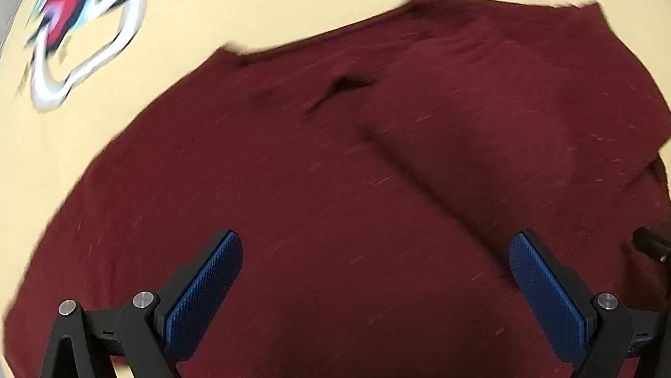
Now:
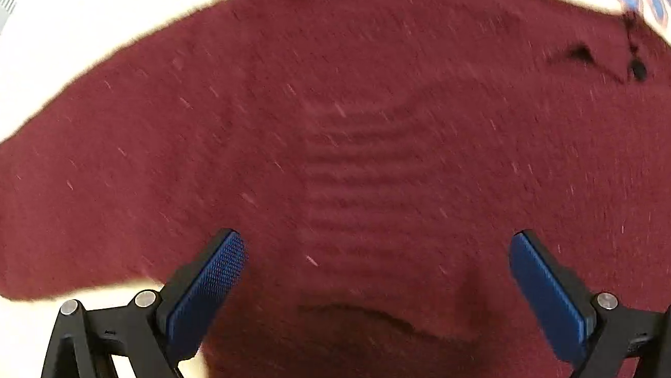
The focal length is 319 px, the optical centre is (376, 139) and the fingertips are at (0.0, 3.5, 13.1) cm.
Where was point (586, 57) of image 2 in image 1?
[353, 85]
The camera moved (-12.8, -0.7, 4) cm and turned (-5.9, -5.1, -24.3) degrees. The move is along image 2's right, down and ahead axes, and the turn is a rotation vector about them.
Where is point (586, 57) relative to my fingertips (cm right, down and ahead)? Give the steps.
Same point in image 1: (353, 85)
Lens distortion: too large to triangulate
Depth ≈ 18.3 cm
Right of the camera ≈ 14.8 cm
Down from the camera ≈ -5.7 cm
From the fingertips = (right, down, depth) - fingertips = (14.8, -5.7, 18.3) - (0.0, 3.5, 13.1) = (14.8, -9.2, 5.2) cm
Between the fingers? no
